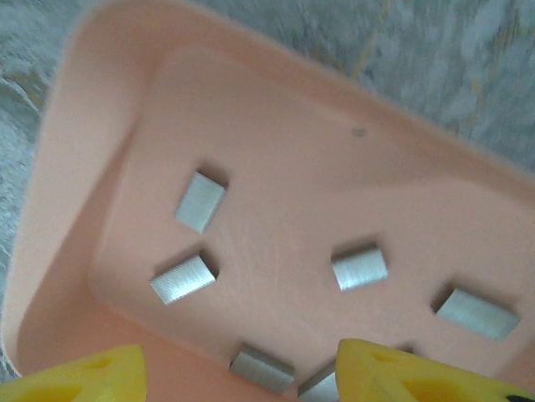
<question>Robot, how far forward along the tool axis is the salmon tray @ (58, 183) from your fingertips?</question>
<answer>1.3 inches</answer>
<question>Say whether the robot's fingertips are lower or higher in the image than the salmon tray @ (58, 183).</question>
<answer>lower</answer>
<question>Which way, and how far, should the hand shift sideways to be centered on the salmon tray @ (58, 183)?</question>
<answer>left 2.1 inches</answer>
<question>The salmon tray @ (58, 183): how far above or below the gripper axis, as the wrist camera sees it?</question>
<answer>up 1.4 inches</answer>
